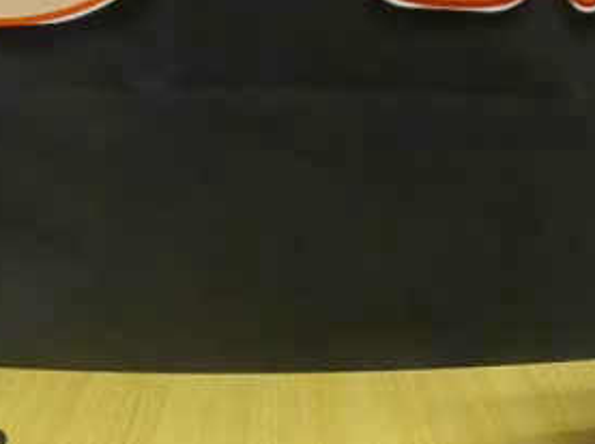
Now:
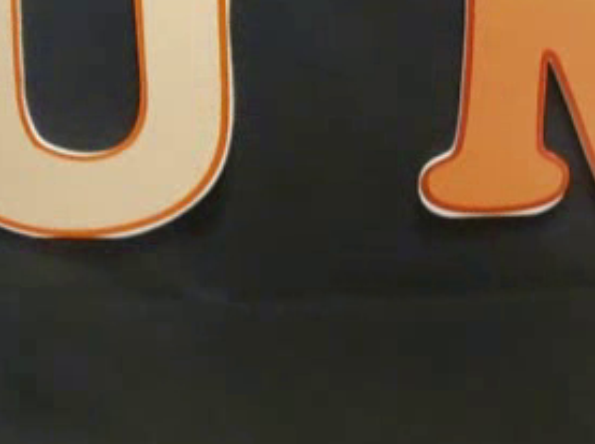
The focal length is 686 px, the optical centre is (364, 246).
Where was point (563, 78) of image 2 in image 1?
out of view
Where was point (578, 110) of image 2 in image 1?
out of view
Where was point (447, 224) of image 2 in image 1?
[403, 16]
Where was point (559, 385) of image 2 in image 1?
[516, 210]
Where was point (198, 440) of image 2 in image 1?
[131, 252]
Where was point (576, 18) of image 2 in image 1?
out of view
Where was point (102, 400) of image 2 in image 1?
[33, 206]
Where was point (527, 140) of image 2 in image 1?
out of view
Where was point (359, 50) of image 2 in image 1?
out of view
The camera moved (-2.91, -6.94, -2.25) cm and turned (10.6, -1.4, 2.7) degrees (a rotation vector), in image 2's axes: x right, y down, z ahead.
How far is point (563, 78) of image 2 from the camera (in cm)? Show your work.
Match in image 1: out of view, so can't triangulate
Depth ≈ 44.4 cm
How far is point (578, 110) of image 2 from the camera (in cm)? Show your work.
Match in image 1: out of view, so can't triangulate
Depth ≈ 44.9 cm
